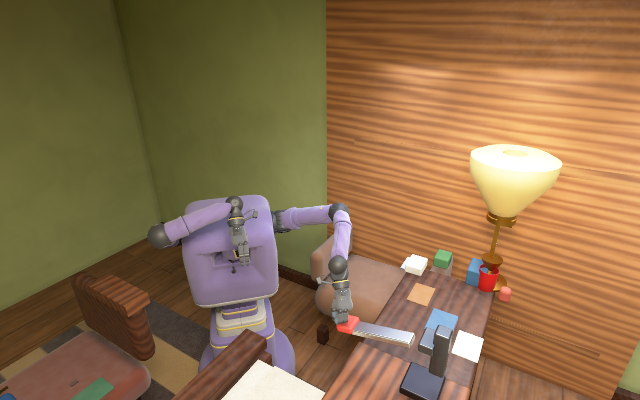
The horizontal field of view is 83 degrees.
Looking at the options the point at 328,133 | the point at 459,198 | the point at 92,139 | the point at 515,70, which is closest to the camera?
the point at 515,70

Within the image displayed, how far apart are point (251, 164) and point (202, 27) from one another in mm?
1052

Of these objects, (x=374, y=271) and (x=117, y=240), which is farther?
(x=117, y=240)

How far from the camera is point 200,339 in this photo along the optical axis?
248.2 cm

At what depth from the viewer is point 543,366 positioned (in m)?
2.16

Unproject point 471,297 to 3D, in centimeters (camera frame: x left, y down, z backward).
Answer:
(-73.4, 47.2, -176.2)

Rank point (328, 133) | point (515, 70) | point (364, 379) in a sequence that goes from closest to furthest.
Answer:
point (364, 379)
point (515, 70)
point (328, 133)

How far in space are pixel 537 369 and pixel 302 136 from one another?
207.6 cm

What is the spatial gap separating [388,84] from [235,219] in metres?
1.19

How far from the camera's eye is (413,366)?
133.5 cm

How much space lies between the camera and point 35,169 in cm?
281.1

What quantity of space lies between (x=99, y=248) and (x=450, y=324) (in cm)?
318.7

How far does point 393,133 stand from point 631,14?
1.10 meters

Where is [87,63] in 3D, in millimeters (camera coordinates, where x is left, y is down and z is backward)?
(1900, -1115, -2971)

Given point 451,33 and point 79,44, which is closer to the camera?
point 451,33

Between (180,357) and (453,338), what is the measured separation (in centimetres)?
173.0

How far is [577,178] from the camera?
5.637 feet

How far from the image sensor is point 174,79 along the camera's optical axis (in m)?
3.00

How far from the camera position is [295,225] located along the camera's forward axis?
5.559ft

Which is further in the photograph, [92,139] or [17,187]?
[92,139]

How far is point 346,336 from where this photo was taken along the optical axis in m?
2.53

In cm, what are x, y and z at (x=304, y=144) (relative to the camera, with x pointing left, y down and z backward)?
(10.9, -39.0, -255.8)

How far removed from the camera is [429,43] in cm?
183.7
